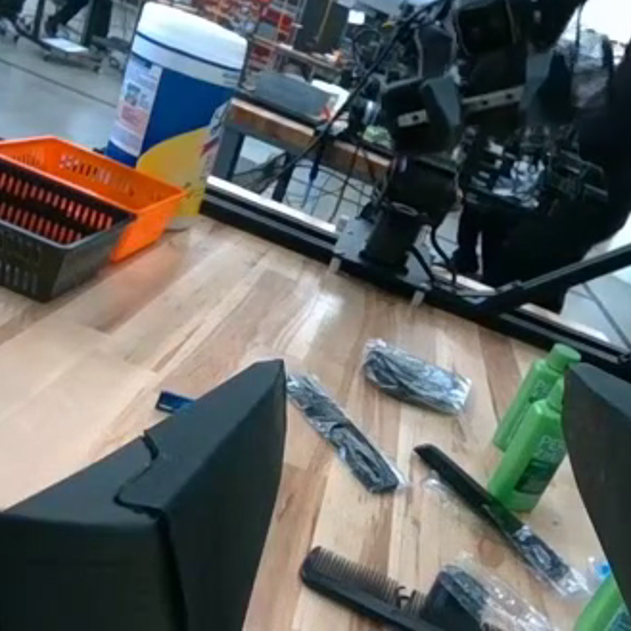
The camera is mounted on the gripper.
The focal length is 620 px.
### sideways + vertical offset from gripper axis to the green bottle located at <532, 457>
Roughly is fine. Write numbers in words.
Right by one hundred millimetres / down by one hundred ninety-two millimetres

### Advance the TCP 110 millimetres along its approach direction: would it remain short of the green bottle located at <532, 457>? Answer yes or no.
Yes

